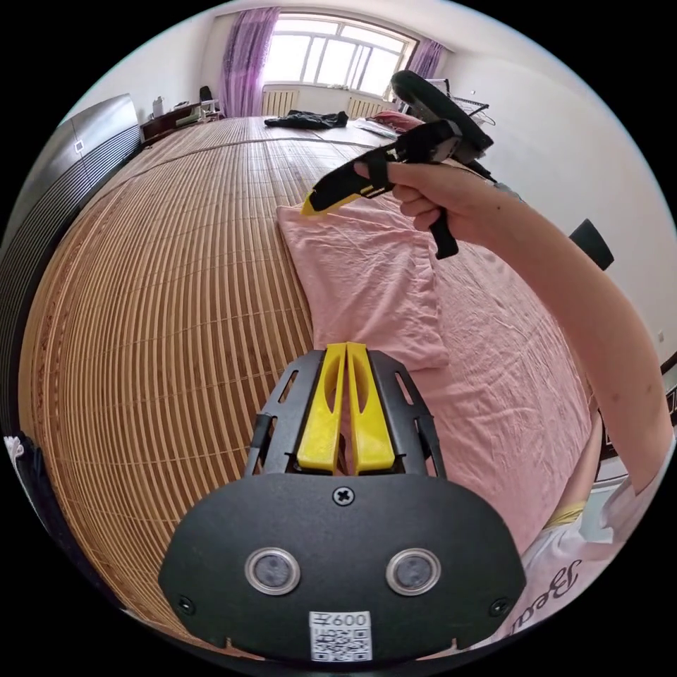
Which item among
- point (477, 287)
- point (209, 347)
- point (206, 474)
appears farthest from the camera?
point (477, 287)

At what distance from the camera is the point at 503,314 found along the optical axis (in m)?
0.321

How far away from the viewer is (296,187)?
32.6 centimetres

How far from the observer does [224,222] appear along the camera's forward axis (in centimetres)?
25.9

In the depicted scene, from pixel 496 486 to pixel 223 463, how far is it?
14.13 inches

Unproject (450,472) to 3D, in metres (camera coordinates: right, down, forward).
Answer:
(0.134, 0.157, 0.198)

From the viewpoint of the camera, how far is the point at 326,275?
24.9 centimetres

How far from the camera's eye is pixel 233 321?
20.8cm

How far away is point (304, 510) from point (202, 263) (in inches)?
12.01

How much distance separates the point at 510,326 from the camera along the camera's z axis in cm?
31.6

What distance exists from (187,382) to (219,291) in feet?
0.379

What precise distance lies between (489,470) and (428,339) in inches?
8.43

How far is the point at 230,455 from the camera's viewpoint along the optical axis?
162 millimetres

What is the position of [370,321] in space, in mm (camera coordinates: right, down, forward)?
(33, -29, 237)

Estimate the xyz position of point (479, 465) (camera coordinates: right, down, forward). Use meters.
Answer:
(0.187, 0.164, 0.205)

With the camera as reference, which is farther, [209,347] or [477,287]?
[477,287]

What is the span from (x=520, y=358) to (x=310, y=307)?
386 millimetres

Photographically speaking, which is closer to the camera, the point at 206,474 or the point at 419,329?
the point at 206,474

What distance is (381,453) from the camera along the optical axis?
66 mm

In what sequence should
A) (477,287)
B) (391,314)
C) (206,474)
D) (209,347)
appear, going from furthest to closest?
1. (477,287)
2. (391,314)
3. (209,347)
4. (206,474)

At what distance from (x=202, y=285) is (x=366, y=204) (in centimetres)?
32.6

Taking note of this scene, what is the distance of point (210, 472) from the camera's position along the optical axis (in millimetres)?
150
